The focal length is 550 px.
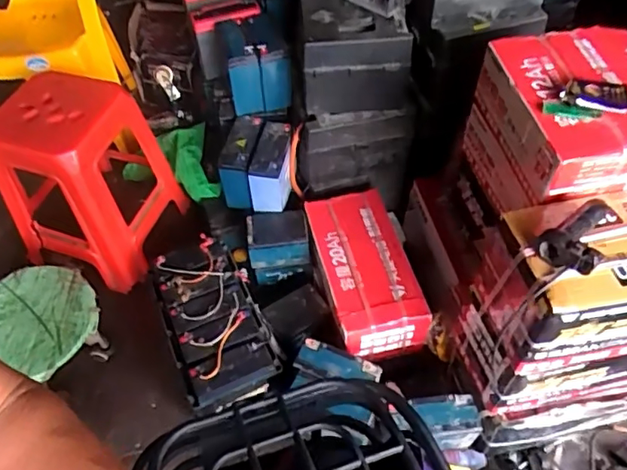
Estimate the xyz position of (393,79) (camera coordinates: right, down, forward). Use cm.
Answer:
(17.6, -34.7, 124.5)

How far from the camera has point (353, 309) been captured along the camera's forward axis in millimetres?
1226

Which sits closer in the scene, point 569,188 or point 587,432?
point 569,188

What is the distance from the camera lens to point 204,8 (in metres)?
1.349

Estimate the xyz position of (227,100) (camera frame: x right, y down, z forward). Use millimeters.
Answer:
(-230, -357, 1450)

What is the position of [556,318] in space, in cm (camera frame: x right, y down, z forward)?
(34.0, 11.8, 80.1)

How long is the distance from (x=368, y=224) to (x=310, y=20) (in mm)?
494

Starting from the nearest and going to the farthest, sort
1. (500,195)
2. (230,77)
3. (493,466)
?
(500,195)
(493,466)
(230,77)

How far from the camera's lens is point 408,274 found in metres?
1.287

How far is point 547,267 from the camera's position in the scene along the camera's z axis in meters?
0.827

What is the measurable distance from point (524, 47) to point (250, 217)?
27.42 inches

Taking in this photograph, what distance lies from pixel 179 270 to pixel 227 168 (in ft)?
0.902

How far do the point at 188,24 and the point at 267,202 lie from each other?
0.946 metres

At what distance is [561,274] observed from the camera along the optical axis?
0.800m

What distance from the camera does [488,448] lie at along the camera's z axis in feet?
3.899

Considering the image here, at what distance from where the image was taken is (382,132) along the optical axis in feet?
4.448

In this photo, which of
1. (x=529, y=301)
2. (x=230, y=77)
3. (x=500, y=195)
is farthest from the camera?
(x=230, y=77)

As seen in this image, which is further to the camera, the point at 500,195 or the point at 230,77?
the point at 230,77

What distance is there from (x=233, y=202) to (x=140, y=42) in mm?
884

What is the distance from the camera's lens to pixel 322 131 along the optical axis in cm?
130.9

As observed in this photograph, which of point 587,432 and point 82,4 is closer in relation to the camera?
point 587,432

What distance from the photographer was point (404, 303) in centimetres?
122.4

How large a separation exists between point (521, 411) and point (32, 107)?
1.244 metres
